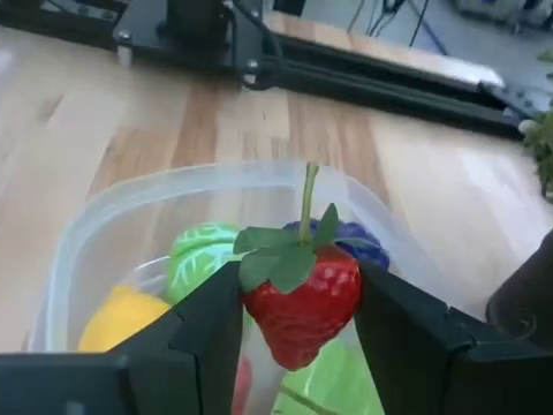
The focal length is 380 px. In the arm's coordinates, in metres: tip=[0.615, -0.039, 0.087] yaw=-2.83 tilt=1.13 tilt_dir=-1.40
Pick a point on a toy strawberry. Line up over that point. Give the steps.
Toy strawberry: pixel (300, 274)
Going straight down, the gripper lands at: (298, 273)
Error right in the image ≈ -0.006 m
Error up in the image ≈ -0.011 m
Image right, in the arm's axes = (cos(yaw), sin(yaw)) = (cos(-2.83), sin(-2.83)) = (-0.952, -0.307)
Image up, in the arm's axes = (-sin(yaw), cos(yaw)) = (0.307, -0.952)
Move = error right × image right + error up × image up = -0.006 × (-0.952, -0.307) + (-0.011) × (0.307, -0.952) = (0.002, 0.012) m
New position = tip + move = (0.615, -0.039) + (0.002, 0.012) = (0.617, -0.027) m
Length of the move = √(0.002² + 0.012²) = 0.012 m
Already lined up (within 0.02 m)? 0.012 < 0.02, so yes
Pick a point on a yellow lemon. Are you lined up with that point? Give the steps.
Yellow lemon: pixel (134, 309)
Going straight down, the gripper lands at: (298, 273)
Error right in the image ≈ -0.046 m
Error up in the image ≈ 0.006 m, after correcting for the viewing angle (in raw pixels, the point is below the landing spot)
Image right, in the arm's axes = (cos(yaw), sin(yaw)) = (cos(-2.83), sin(-2.83)) = (-0.952, -0.307)
Image up, in the arm's axes = (-sin(yaw), cos(yaw)) = (0.307, -0.952)
Move = error right × image right + error up × image up = -0.046 × (-0.952, -0.307) + 0.006 × (0.307, -0.952) = (0.046, 0.008) m
New position = tip + move = (0.615, -0.039) + (0.046, 0.008) = (0.661, -0.031) m
Length of the move = √(0.046² + 0.008²) = 0.047 m
Lined up (within 0.02 m)? 0.047 ≥ 0.02, so no
